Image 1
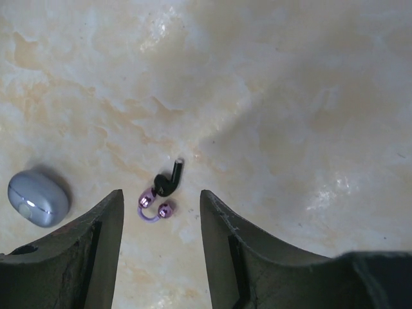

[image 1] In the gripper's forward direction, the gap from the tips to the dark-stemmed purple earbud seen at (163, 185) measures 1.6 inches.
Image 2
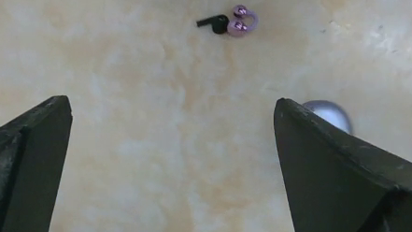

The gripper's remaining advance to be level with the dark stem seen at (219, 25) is 7.1 inches.
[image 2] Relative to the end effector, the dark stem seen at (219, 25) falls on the right.
